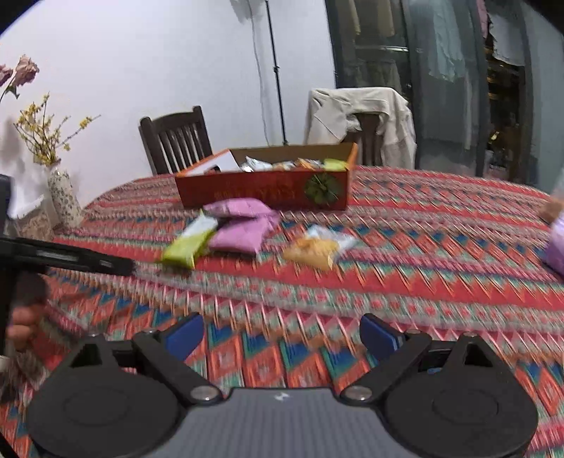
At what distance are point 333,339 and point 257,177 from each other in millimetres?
296

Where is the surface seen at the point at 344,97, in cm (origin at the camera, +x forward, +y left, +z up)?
(106.4, -29.4, 74.7)

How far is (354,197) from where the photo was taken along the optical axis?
17.70 inches

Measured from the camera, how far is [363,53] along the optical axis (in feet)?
4.81

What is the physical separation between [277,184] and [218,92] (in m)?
1.21

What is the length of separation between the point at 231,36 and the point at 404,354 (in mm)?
1855

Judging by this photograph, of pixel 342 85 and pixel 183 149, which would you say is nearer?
pixel 183 149

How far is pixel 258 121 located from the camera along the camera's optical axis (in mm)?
1639

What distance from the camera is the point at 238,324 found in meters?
0.23

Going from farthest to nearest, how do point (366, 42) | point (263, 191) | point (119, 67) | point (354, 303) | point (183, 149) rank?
point (366, 42) > point (183, 149) > point (119, 67) > point (263, 191) > point (354, 303)

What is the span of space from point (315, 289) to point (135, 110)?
3.319ft

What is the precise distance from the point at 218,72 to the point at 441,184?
1347mm

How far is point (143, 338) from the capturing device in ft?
0.26

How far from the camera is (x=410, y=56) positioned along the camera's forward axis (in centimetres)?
130.3

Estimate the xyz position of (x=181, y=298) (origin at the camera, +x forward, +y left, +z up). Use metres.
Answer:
(0.270, 0.112, -0.048)

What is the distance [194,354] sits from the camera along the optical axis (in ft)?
0.67

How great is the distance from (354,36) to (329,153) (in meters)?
1.69

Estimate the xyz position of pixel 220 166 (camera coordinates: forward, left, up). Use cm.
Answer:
(59.6, 15.0, 21.2)

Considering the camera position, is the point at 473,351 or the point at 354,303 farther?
the point at 354,303

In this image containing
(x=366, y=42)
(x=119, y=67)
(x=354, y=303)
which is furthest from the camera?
(x=366, y=42)

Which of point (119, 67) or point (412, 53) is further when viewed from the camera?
point (412, 53)

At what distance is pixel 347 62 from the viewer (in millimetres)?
1522

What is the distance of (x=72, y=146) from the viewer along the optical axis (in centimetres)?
58.3
